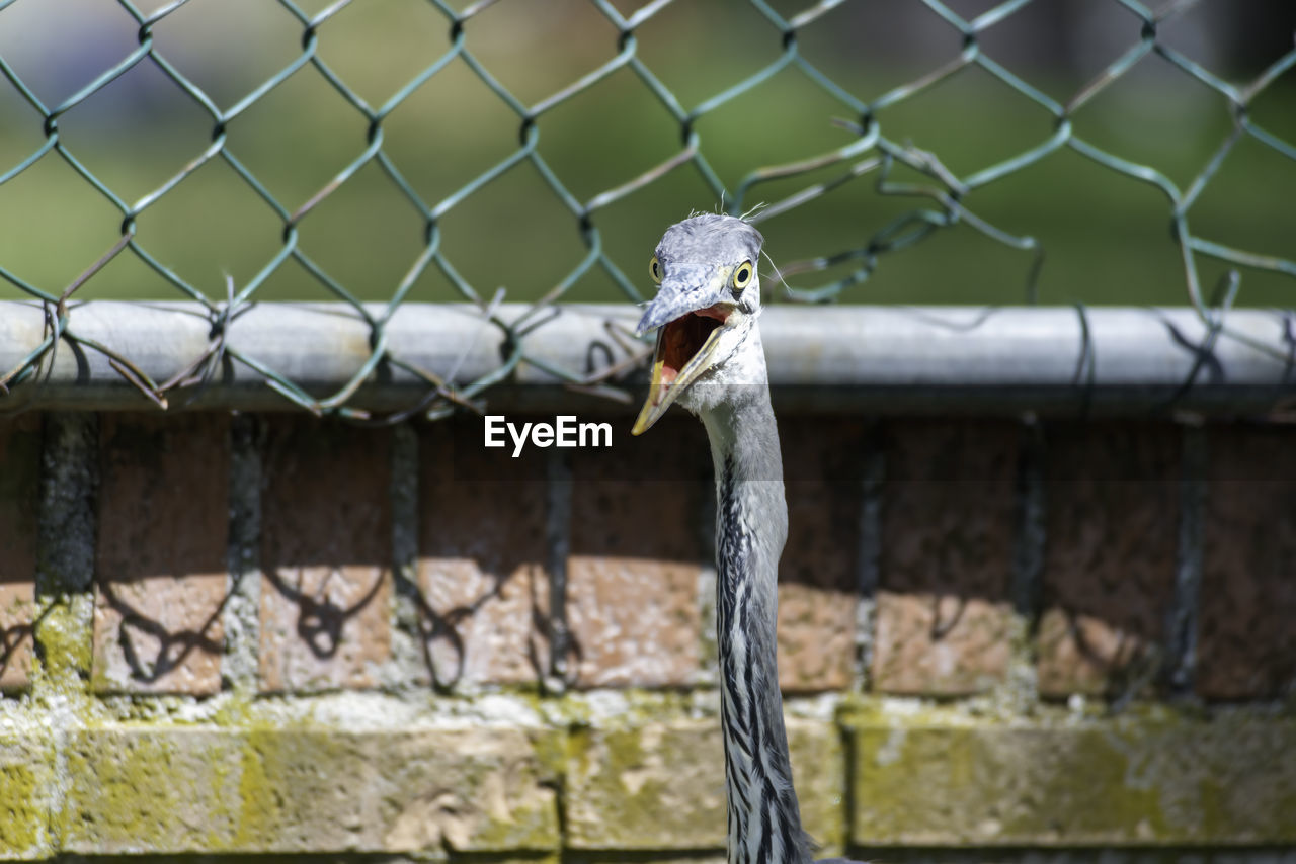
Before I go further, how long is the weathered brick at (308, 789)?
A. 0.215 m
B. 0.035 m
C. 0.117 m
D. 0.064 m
A.
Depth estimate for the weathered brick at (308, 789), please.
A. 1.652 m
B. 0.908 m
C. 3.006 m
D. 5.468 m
B.
